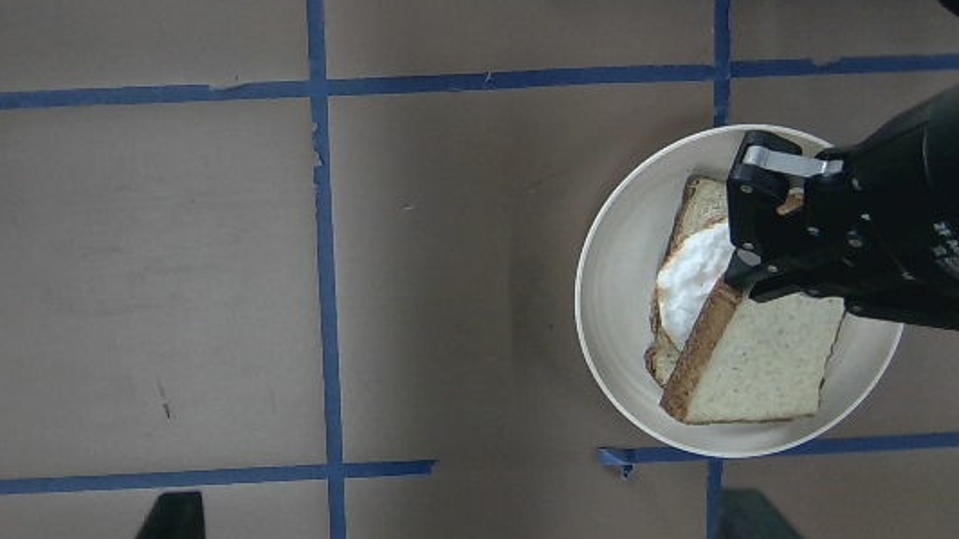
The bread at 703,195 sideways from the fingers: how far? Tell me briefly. 17.3cm right or so.
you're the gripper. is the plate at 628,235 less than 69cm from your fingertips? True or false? true
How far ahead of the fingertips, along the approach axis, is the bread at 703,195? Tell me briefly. Estimated 33.3cm.
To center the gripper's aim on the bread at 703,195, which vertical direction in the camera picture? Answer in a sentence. The gripper should go up.
